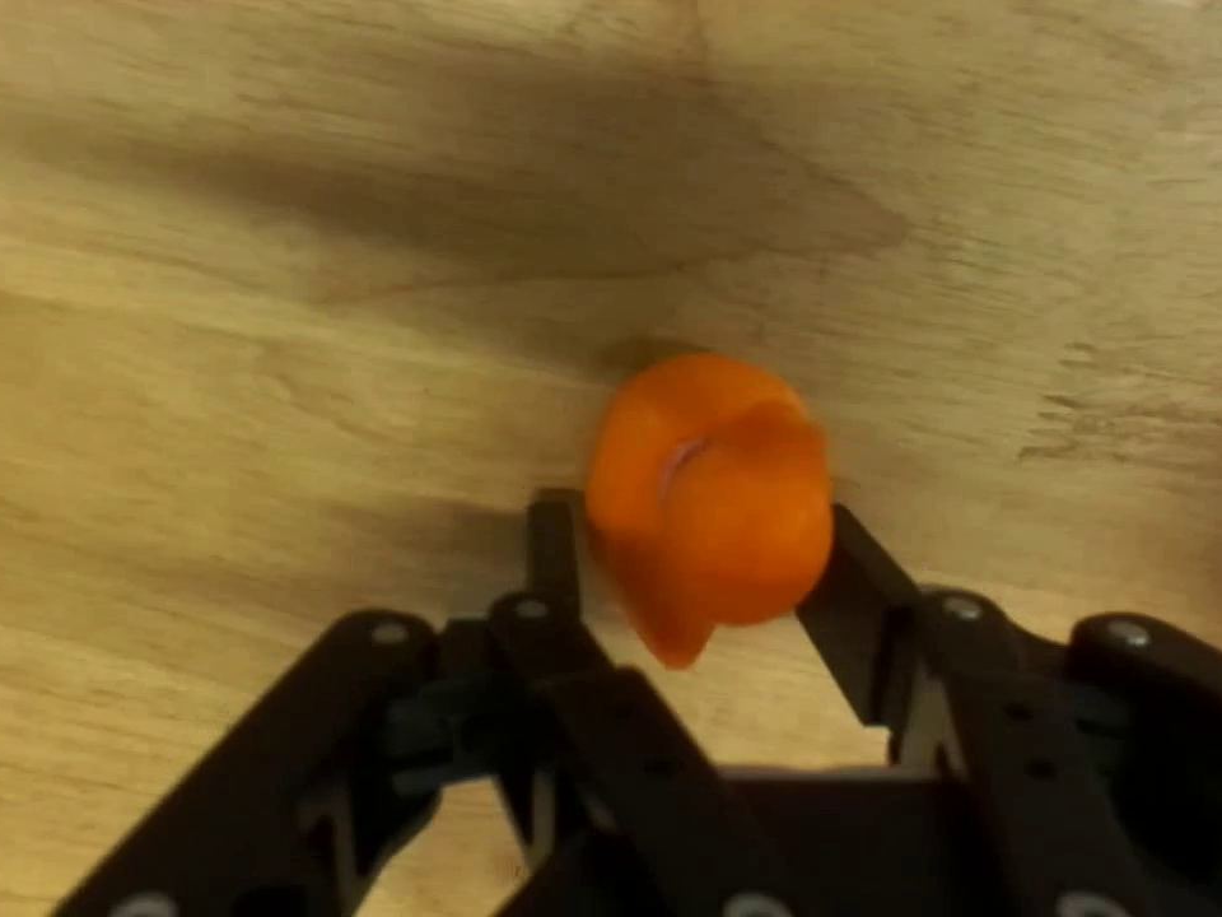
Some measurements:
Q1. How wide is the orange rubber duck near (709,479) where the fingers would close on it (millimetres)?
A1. The physical width of the orange rubber duck near (709,479) comes out to 40 mm.

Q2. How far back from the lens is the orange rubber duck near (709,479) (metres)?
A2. Seen from the camera, the orange rubber duck near (709,479) lies at a depth of 0.14 m.

